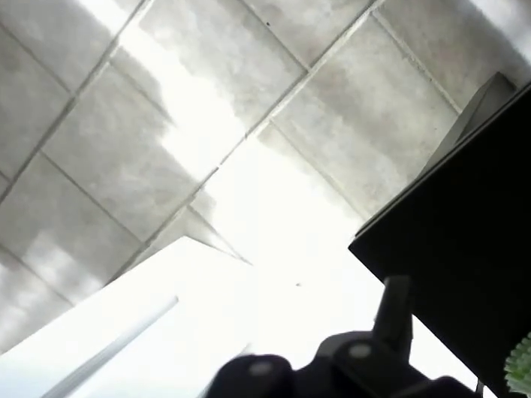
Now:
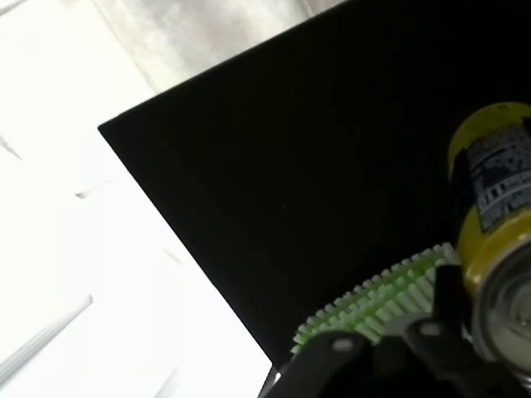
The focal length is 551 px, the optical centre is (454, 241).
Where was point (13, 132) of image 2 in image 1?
[246, 247]
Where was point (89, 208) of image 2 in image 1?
[312, 292]
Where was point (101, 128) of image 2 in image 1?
[349, 247]
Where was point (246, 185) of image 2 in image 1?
[448, 263]
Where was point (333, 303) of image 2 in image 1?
[527, 337]
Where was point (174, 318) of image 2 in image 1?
hidden
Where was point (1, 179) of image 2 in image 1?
[245, 285]
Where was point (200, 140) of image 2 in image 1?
[413, 240]
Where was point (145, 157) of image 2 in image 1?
[379, 259]
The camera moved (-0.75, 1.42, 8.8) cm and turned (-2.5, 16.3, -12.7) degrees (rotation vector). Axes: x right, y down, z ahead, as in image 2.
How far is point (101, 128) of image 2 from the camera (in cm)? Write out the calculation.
In image 1: (349, 247)
Lens distortion: small
Corrected for the turn = (349, 247) rotated by (2.5, -16.3, 12.7) degrees = (178, 178)
Disparity in x = 178 − 101 = 77 px
Pixels from centre = 178 − 454 = -276 px
Depth = (focal length × move right − pixels from centre × move ahead) ÷ disparity = (551 × (-0.75) − (-276) × 8.8) ÷ 77 = (-413.25 − (-2428.8)) ÷ 77 = 2015.55 ÷ 77 = 26.2 cm
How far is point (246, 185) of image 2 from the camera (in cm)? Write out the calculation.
In image 1: (448, 263)
Lens distortion: small
Corrected for the turn = (448, 263) rotated by (2.5, -16.3, 12.7) degrees = (285, 220)
Disparity in x = 285 − 246 = 39 px
Pixels from centre = 285 − 454 = -169 px
Depth = (focal length × move right − pixels from centre × move ahead) ÷ disparity = (551 × (-0.75) − (-169) × 8.8) ÷ 39 = (-413.25 − (-1487.2)) ÷ 39 = 1073.95 ÷ 39 = 27.5 cm
